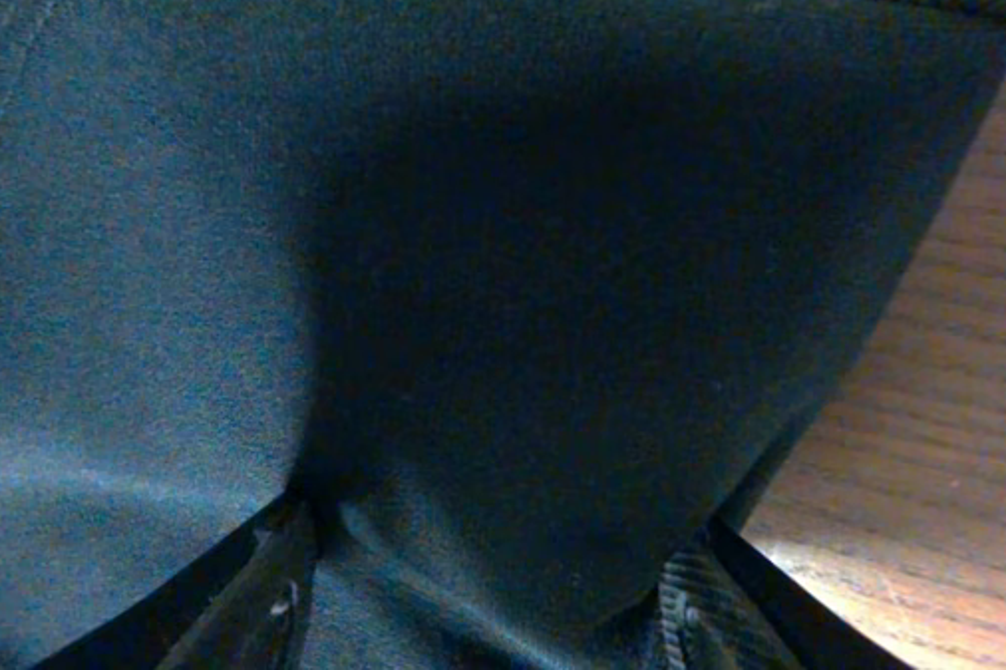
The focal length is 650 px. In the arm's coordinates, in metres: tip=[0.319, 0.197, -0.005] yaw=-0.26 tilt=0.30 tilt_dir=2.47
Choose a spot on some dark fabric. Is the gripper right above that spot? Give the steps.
Dark fabric: pixel (418, 233)
Where the gripper would land: (487, 546)
Error right in the image ≈ -0.009 m
Error up in the image ≈ 0.046 m
Image right, in the arm's axes = (cos(yaw), sin(yaw)) = (cos(-0.26), sin(-0.26)) = (0.966, -0.257)
Image up, in the arm's axes = (-sin(yaw), cos(yaw)) = (0.257, 0.966)
Move = error right · image right + error up · image up = -0.009 · (0.966, -0.257) + 0.046 · (0.257, 0.966) = (0.003, 0.047) m
Target = tip + move = (0.319, 0.197) + (0.003, 0.047) = (0.322, 0.244) m
Length of the move = √(0.003² + 0.047²) = 0.047 m
Lined up (within 0.02 m)? 0.047 ≥ 0.02, so no
